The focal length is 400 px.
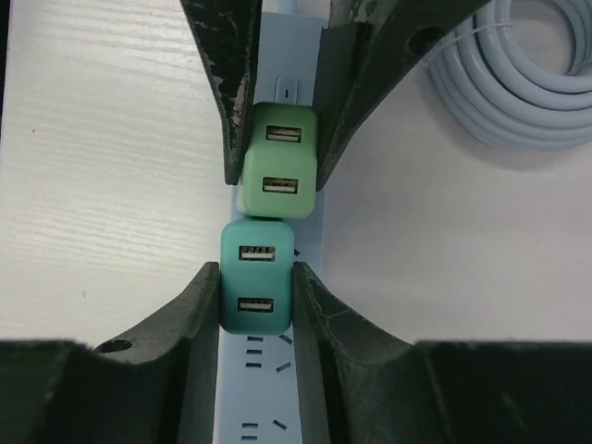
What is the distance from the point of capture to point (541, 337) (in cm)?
25.0

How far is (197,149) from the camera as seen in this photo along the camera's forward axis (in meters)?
0.211

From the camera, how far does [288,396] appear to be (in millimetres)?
192

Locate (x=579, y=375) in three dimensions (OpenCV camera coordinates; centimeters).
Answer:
(2.3, 1.3, 3.5)

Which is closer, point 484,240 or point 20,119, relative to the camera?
point 20,119

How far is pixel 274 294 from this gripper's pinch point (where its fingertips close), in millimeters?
16

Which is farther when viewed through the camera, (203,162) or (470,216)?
(470,216)

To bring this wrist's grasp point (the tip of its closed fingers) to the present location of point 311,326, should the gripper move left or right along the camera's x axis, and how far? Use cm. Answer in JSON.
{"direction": "right", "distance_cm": 1.8}

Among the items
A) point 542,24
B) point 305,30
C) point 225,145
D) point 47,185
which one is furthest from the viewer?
point 542,24

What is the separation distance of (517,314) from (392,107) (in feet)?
0.466

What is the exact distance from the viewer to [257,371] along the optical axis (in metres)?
0.187

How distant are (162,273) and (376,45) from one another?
0.167 meters

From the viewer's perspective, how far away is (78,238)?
20.9 centimetres

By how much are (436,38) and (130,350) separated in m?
0.096

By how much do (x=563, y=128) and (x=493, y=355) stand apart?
0.636ft

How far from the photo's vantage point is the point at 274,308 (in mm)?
137

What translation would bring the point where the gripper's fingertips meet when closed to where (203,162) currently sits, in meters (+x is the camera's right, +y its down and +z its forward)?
(-0.035, -0.050, 0.064)

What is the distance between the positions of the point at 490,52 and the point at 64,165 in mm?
215

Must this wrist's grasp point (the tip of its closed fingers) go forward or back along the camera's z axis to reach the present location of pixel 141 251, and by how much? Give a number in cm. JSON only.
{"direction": "forward", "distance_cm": 6.5}

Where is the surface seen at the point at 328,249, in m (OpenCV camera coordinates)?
(0.018, 0.015, 0.227)

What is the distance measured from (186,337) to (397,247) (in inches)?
6.84

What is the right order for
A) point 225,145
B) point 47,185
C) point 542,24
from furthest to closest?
point 542,24
point 47,185
point 225,145

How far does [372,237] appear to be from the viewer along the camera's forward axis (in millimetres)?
229

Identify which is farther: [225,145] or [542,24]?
[542,24]

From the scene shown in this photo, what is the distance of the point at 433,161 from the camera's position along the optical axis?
0.750 ft

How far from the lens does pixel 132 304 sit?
21.7 cm

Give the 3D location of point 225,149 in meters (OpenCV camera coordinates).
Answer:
(-0.024, -0.025, 0.135)
